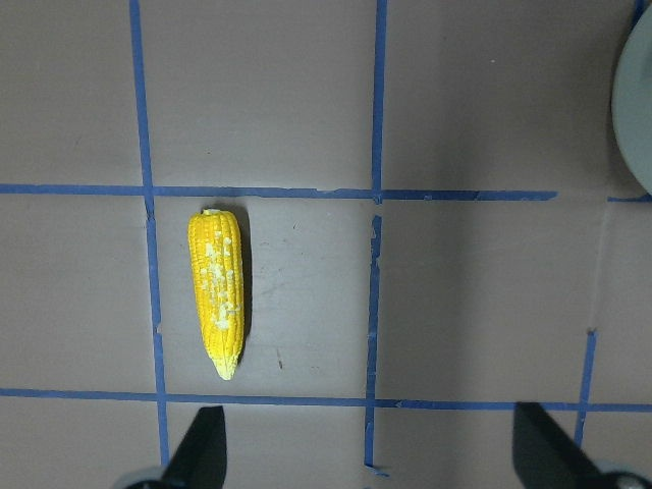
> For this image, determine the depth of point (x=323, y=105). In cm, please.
46.9 centimeters
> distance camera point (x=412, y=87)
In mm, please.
464 millimeters
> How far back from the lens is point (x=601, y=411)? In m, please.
0.533 meters
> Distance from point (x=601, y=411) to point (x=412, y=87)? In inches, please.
16.4 inches
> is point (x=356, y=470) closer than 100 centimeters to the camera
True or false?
true
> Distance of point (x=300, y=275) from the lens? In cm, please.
50.7 centimeters
